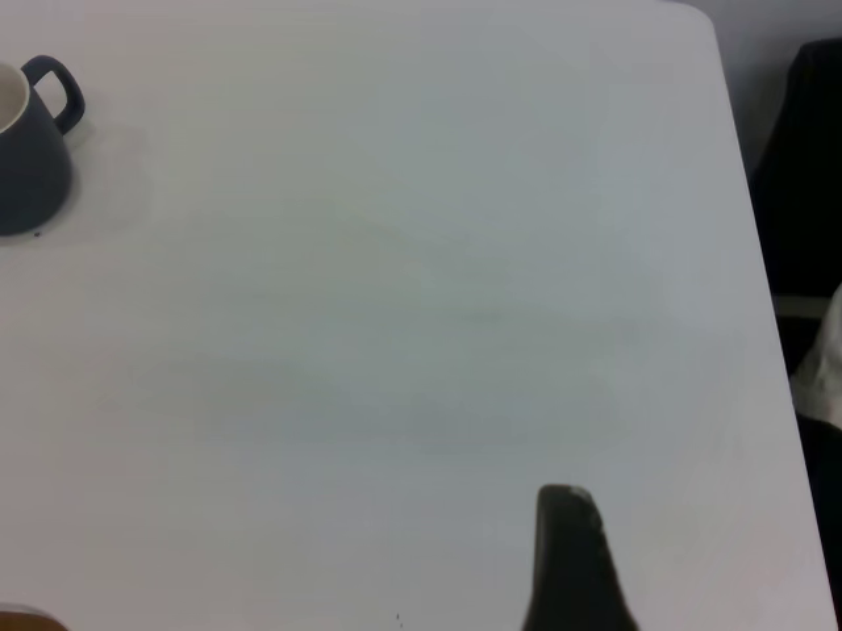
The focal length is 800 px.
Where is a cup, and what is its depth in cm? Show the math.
Pixel: (36, 174)
Edge pixels: (42, 55), (42, 222)
Size in the image = 222 - 55 = 167 px
True size ~ 10.9 cm
Depth = focal length * true size / size in the image = 800 * 10.9 / 167 = 52.2 cm
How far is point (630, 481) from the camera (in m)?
0.488
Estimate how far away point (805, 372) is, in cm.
76.4
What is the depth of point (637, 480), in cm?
48.9
